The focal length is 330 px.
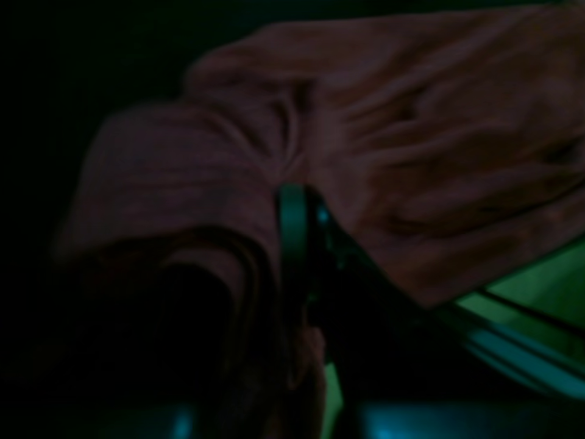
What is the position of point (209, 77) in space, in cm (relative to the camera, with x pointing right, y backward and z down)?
(-3.9, -15.4, -6.7)

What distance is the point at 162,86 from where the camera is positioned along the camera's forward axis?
15.7cm

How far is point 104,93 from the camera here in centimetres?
15.1

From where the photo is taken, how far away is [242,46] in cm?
16.0

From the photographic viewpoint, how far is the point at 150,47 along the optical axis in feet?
0.505

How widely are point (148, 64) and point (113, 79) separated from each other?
1.8 cm

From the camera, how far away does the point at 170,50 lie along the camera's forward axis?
157 mm

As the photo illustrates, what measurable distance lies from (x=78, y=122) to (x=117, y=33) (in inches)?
1.75

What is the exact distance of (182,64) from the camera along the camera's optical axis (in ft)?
0.514

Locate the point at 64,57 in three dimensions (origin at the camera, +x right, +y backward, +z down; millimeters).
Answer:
(-102, -142, -72)

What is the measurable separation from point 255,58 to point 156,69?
4.7cm

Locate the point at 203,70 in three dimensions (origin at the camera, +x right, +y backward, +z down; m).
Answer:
(-0.042, -0.155, -0.070)

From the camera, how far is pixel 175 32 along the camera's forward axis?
6.16 inches

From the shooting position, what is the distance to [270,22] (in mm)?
169

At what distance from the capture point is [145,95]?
157mm
